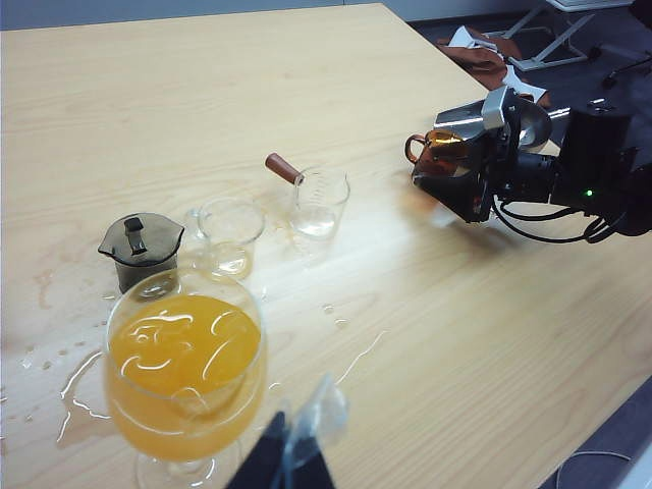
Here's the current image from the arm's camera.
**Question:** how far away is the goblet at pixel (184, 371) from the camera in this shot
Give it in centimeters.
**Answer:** Roughly 21cm.

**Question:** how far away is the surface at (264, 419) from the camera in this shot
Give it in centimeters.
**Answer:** Roughly 38cm.

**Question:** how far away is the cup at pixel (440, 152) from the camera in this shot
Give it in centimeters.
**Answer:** Roughly 57cm.

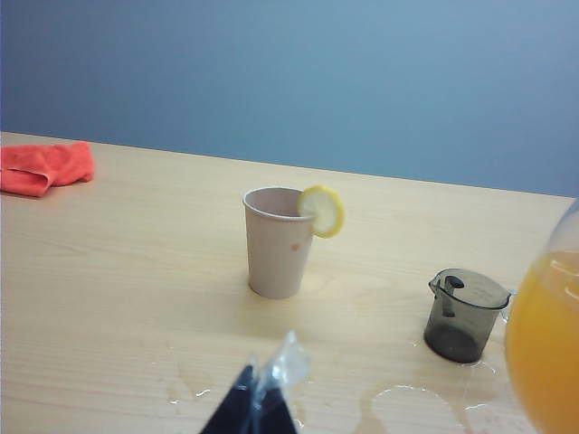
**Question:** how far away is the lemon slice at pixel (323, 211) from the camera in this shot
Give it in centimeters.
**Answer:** Roughly 36cm.

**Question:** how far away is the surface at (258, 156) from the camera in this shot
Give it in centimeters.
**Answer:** Roughly 78cm.

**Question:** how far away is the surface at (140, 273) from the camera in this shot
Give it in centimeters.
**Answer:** Roughly 42cm.

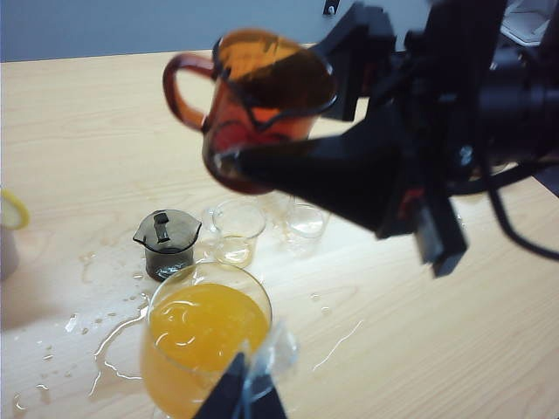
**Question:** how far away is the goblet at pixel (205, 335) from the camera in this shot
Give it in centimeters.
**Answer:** Roughly 22cm.

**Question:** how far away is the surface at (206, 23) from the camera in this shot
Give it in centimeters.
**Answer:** Roughly 191cm.

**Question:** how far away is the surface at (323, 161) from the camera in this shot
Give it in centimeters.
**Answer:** Roughly 17cm.

